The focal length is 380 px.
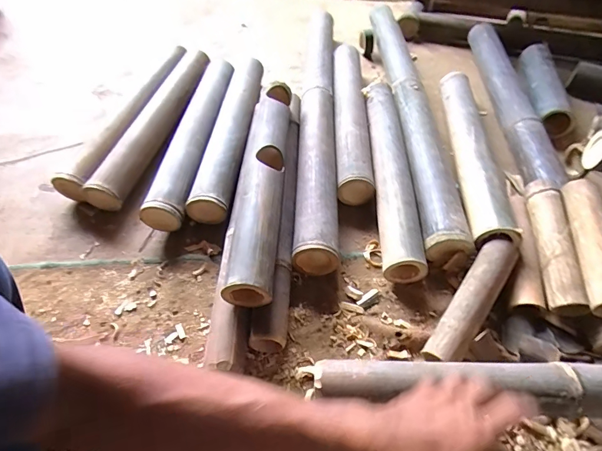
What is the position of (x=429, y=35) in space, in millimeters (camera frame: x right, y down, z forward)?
(405, -600, 1183)

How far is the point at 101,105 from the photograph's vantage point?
1.000 meters

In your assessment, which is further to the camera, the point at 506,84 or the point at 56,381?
the point at 506,84

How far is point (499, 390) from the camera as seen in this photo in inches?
14.02

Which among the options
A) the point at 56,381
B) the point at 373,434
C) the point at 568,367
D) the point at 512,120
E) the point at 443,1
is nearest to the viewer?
the point at 56,381

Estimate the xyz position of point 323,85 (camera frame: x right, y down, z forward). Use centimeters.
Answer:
(5.7, -35.0, 93.6)

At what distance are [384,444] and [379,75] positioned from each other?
1.025m

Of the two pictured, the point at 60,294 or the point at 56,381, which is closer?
the point at 56,381

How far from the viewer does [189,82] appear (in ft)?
3.186

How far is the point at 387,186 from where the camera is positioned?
71.1 cm

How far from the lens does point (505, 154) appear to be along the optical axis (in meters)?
0.918

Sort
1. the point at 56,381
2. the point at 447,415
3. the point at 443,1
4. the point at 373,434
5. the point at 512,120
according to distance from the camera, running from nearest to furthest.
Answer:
the point at 56,381
the point at 373,434
the point at 447,415
the point at 512,120
the point at 443,1

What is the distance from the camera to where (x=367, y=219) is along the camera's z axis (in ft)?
2.466

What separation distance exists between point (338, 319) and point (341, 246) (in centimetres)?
15.2

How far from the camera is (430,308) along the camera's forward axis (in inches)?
24.85

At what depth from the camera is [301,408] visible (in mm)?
311

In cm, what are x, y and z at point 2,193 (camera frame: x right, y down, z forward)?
(-66.3, -7.1, 83.2)

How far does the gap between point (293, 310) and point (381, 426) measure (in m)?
0.332

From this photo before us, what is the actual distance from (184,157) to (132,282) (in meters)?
0.265

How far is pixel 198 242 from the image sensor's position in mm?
720

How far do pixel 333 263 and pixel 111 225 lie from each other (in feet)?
1.498

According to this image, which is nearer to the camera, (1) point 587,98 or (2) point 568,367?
(2) point 568,367

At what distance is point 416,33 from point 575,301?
0.970m
